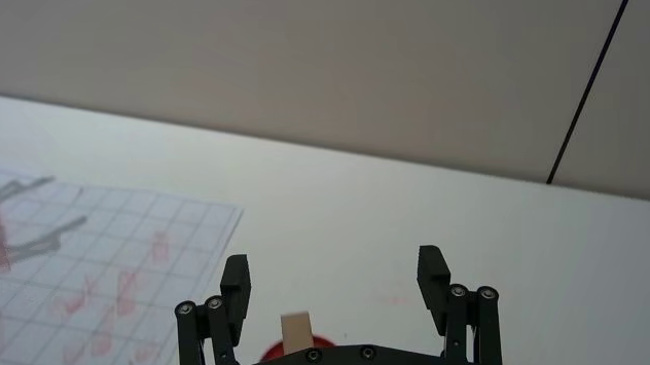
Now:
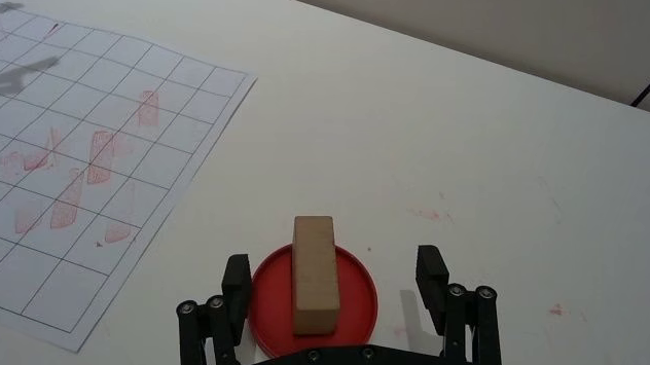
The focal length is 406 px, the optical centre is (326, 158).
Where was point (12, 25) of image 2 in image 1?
[48, 196]
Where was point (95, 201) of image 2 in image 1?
[125, 329]
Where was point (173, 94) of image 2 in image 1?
[178, 232]
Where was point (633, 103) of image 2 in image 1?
[547, 181]
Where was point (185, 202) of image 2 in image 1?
hidden
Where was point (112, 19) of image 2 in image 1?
[125, 178]
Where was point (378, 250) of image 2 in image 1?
[353, 334]
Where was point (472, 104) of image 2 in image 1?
[417, 203]
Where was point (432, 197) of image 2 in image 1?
[392, 285]
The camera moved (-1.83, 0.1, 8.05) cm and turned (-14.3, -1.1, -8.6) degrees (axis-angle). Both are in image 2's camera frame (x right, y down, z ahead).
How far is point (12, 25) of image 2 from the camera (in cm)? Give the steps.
Match in image 1: (48, 196)
Lens distortion: small
Without the rotation = (48, 196) rotated by (14.3, 1.1, 8.6) degrees = (59, 52)
Disparity in x = 59 − 12 = 47 px
Pixels from centre = 59 − 326 = -267 px
Depth = (focal length × move right − pixels from centre × move ahead) ÷ disparity = (406 × (-1.83) − (-267) × 8.05) ÷ 47 = (-742.98 − (-2149.35)) ÷ 47 = 1406.37 ÷ 47 = 29.9 cm
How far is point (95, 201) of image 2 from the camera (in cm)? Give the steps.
Match in image 1: (125, 329)
Lens distortion: small
Without the rotation = (125, 329) rotated by (14.3, 1.1, 8.6) degrees = (132, 190)
Disparity in x = 132 − 95 = 37 px
Pixels from centre = 132 − 326 = -194 px
Depth = (focal length × move right − pixels from centre × move ahead) ÷ disparity = (406 × (-1.83) − (-194) × 8.05) ÷ 37 = (-742.98 − (-1561.7)) ÷ 37 = 818.72 ÷ 37 = 22.1 cm
